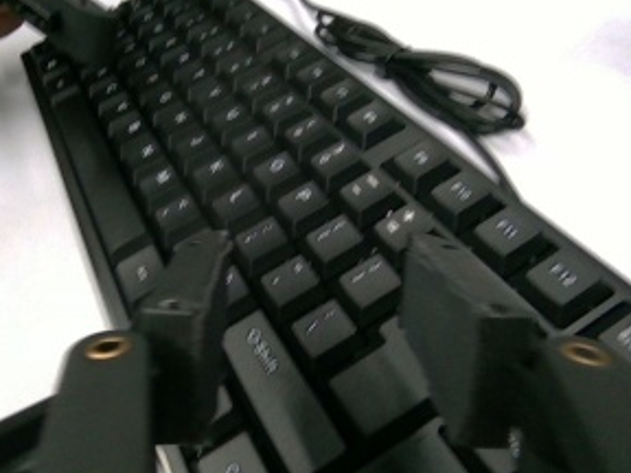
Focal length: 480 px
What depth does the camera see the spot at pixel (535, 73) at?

Approx. 21.9 cm.

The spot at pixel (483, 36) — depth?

Approx. 24.0 cm.

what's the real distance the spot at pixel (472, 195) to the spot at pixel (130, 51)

Approx. 19.0 cm.

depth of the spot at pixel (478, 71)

Approx. 20.6 cm.

